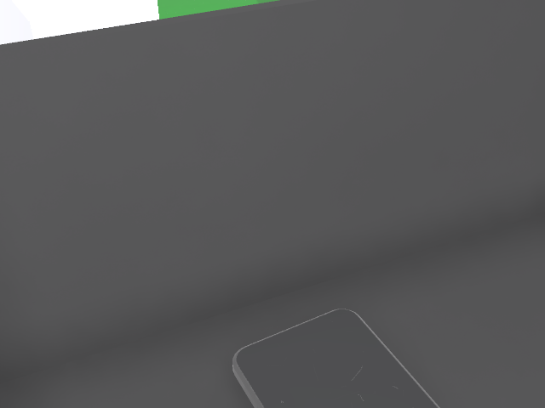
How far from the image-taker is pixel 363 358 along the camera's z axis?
0.323 metres

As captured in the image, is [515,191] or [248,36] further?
[515,191]

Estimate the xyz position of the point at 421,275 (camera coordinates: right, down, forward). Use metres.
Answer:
(0.087, 0.042, 0.382)

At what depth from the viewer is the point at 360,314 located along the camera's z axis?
0.358 metres

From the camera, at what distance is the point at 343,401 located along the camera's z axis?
30.3 centimetres

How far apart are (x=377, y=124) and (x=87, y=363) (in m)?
0.190

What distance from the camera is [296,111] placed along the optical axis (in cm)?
30.3

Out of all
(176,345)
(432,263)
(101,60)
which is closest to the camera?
(101,60)

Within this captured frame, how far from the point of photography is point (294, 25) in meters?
0.278

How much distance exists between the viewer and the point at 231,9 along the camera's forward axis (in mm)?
267

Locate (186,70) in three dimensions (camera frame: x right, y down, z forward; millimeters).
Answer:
(-35, -55, 269)

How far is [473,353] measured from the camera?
13.22 inches

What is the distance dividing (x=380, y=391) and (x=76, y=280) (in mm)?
152

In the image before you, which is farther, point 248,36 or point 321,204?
point 321,204

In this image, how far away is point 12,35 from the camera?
1623 mm

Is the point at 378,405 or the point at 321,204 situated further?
the point at 321,204

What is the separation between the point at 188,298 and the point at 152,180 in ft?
0.258

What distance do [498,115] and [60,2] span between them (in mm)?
1234

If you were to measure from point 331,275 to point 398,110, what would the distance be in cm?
10.6

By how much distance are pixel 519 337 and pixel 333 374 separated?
10.5 cm

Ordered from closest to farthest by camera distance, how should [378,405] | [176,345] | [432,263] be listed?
[378,405]
[176,345]
[432,263]

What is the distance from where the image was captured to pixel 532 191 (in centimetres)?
41.2

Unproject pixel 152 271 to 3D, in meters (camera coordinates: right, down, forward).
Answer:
(-0.059, 0.033, 0.322)
